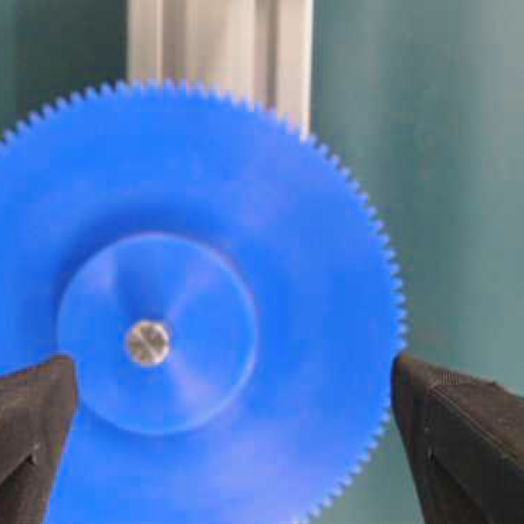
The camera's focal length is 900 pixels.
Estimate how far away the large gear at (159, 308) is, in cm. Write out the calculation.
Actual size ≈ 15.0 cm
Opposite edges: (10, 130), (323, 503)
Size in pixels = √((323 - 10)² + (503 - 130)²) = 487 px
Distance = focal length × actual size / size in pixels = 900 × 15.0 / 487 = 27.7 cm
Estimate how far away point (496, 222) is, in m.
0.326
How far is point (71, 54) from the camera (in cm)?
32.0
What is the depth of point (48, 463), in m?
0.150
